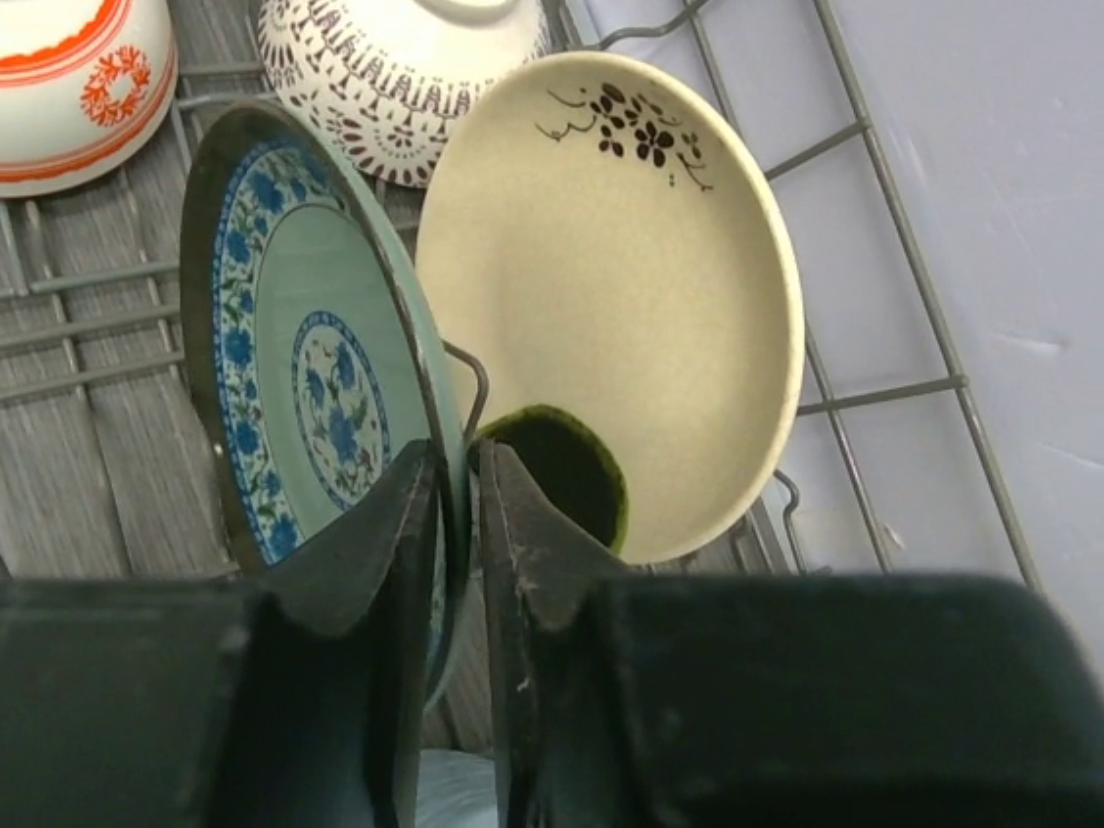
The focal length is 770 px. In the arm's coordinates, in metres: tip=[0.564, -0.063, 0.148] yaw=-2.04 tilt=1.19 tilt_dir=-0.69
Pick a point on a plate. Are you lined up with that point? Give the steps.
Plate: pixel (605, 255)
Where the gripper would land if it went straight down: (332, 491)
Offset right in the picture ≈ 0.070 m
Offset up in the picture ≈ 0.070 m
Picture right, in the arm's axes = (cos(yaw), sin(yaw)) = (cos(-2.04), sin(-2.04)) = (-0.452, -0.892)
Picture up, in the arm's axes = (-sin(yaw), cos(yaw)) = (0.892, -0.452)
Move = offset right × picture right + offset up × picture up = 0.070 × (-0.452, -0.892) + 0.070 × (0.892, -0.452) = (0.031, -0.094) m
Goal = tip + move = (0.564, -0.063) + (0.031, -0.094) = (0.595, -0.157) m
Length of the move = √(0.031² + (-0.094)²) = 0.099 m
Lined up (within 0.02 m)? 0.099 ≥ 0.02, so no
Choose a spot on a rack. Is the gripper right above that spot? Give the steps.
Rack: pixel (28, 441)
Where the gripper would land if it went straight down: (332, 491)
Offset right in the picture ≈ -0.077 m
Offset up in the picture ≈ 0.016 m
Picture right, in the arm's axes = (cos(yaw), sin(yaw)) = (cos(-2.04), sin(-2.04)) = (-0.452, -0.892)
Picture up, in the arm's axes = (-sin(yaw), cos(yaw)) = (0.892, -0.452)
Move = offset right × picture right + offset up × picture up = -0.077 × (-0.452, -0.892) + 0.016 × (0.892, -0.452) = (0.049, 0.061) m
Goal = tip + move = (0.564, -0.063) + (0.049, 0.061) = (0.613, -0.002) m
Length of the move = √(0.049² + 0.061²) = 0.078 m
Lined up (within 0.02 m)? 0.078 ≥ 0.02, so no
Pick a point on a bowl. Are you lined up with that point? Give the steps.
Bowl: pixel (14, 53)
Where the gripper would land if it went straight down: (332, 491)
Offset right in the picture ≈ -0.092 m
Offset up in the picture ≈ 0.109 m
Picture right, in the arm's axes = (cos(yaw), sin(yaw)) = (cos(-2.04), sin(-2.04)) = (-0.452, -0.892)
Picture up, in the arm's axes = (-sin(yaw), cos(yaw)) = (0.892, -0.452)
Move = offset right × picture right + offset up × picture up = -0.092 × (-0.452, -0.892) + 0.109 × (0.892, -0.452) = (0.139, 0.033) m
Goal = tip + move = (0.564, -0.063) + (0.139, 0.033) = (0.703, -0.030) m
Length of the move = √(0.139² + 0.033²) = 0.143 m
Lined up (within 0.02 m)? 0.143 ≥ 0.02, so no
